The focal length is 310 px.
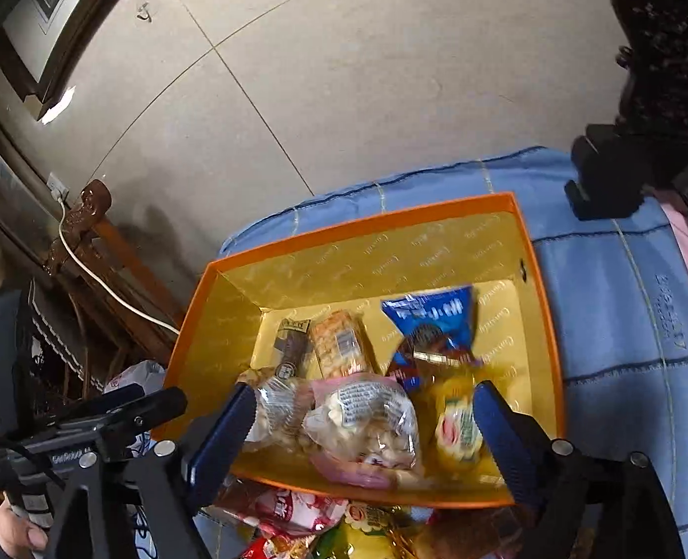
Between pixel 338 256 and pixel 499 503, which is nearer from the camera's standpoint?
pixel 499 503

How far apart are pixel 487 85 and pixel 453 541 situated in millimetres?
421

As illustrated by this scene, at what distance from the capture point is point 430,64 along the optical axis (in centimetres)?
26.8

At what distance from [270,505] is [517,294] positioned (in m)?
0.30

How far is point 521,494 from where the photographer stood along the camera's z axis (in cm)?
5.8

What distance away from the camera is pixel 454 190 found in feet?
1.23

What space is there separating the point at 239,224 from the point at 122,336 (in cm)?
66.9

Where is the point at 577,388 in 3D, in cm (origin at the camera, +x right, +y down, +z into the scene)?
(19.1, 8.7, 18.5)

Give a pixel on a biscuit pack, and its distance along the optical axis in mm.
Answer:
(341, 346), 294 mm

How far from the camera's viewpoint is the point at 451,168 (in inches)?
14.65

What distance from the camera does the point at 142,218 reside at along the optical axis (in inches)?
23.33

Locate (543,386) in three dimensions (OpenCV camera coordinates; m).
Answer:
(0.127, 0.067, 0.157)

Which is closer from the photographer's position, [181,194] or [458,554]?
[458,554]

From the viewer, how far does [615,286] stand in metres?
0.21

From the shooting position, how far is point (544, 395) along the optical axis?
151 millimetres

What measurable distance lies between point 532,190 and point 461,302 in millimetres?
195

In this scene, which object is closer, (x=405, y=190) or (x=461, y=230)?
(x=461, y=230)

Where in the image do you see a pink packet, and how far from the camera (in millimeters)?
(354,470), 207 millimeters

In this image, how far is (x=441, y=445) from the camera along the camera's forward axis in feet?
0.59
